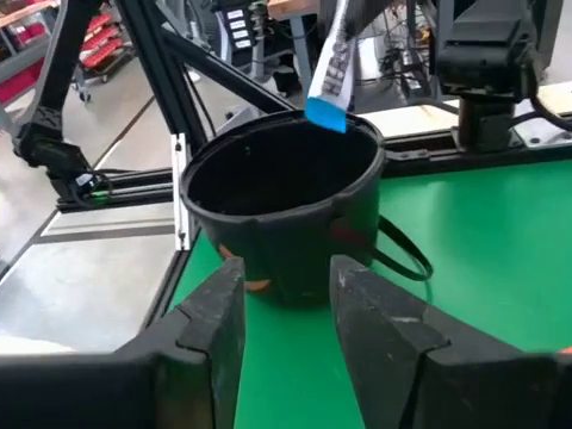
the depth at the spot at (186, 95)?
0.466 metres
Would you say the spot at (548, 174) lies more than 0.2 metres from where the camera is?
yes
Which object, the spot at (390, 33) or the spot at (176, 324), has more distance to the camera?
the spot at (390, 33)
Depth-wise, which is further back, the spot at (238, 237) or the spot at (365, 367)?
the spot at (238, 237)
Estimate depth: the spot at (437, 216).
0.429 metres
